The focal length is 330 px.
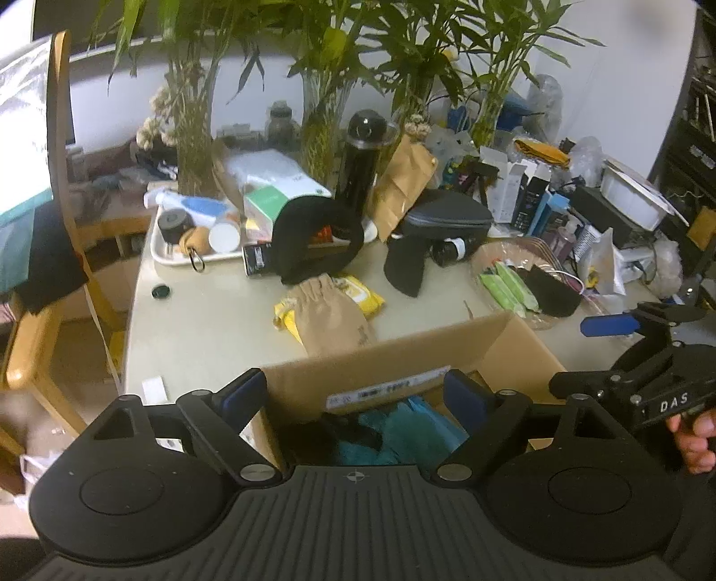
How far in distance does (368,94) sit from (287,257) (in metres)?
0.874

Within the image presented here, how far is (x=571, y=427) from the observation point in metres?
0.069

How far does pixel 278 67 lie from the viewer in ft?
2.973

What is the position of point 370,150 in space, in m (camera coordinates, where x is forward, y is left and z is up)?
(0.515, -0.027, 0.243)

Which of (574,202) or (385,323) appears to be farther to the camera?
(574,202)

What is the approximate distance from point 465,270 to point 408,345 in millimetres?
423

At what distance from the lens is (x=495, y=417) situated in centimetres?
8.1

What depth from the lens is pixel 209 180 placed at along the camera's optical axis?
589 millimetres

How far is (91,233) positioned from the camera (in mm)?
685

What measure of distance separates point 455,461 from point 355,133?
0.530m

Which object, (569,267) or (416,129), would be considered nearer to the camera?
(416,129)

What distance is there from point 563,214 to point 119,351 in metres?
1.225

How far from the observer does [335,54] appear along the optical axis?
408mm

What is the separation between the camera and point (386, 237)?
2.108ft

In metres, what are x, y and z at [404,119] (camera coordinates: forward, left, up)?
(0.678, -0.115, 0.407)

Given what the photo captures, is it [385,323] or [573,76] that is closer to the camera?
[385,323]

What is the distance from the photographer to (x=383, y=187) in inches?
25.73

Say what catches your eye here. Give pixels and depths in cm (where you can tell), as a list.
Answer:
- white tray (156, 250): 50.5 cm
- yellow wipes pack (358, 291): 47.8 cm
- cardboard box (402, 357): 27.3 cm
- black cap (313, 241): 47.5 cm
- wooden chair (62, 195)
- tan drawstring pouch (331, 313): 43.3 cm
